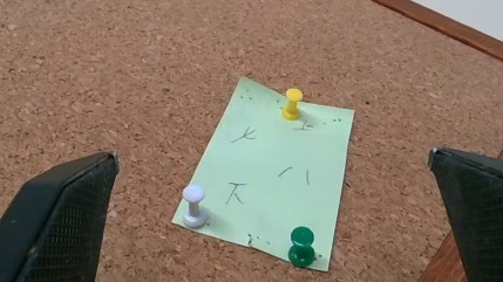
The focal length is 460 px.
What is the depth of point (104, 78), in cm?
19.4
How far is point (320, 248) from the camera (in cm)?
14.4
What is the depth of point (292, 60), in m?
0.221
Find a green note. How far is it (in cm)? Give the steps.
Position in the image: (277, 177)
Endpoints: (204, 151), (340, 192)
Size in the image = √((340 − 204)² + (192 − 151)²) = 142 px
True size ≈ 5.0 cm
Depth = focal length × true size ÷ size in the image = 460 × 5.0 ÷ 142 = 16.2 cm
